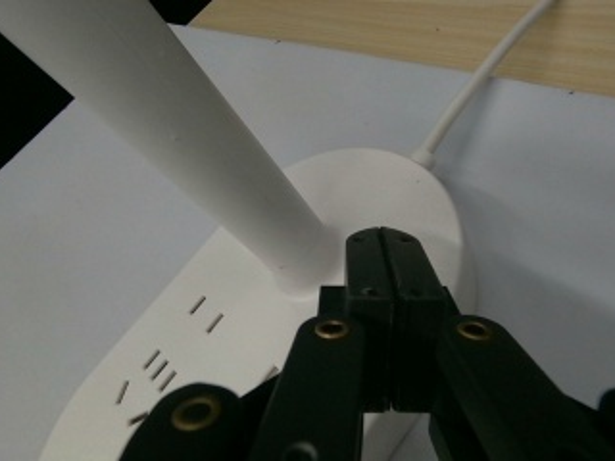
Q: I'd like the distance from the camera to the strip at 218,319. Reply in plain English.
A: Its depth is about 5.8 in.
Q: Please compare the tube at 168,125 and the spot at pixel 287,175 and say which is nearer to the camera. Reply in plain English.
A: Closer: the tube at 168,125
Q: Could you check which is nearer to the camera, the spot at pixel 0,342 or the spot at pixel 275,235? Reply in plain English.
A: the spot at pixel 275,235
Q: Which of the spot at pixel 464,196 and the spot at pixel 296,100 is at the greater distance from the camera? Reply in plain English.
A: Probably the spot at pixel 296,100.
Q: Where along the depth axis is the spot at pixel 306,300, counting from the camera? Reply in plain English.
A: Somewhere near 5.2 in.
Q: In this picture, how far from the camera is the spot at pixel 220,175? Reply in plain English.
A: It's about 3.8 in away.
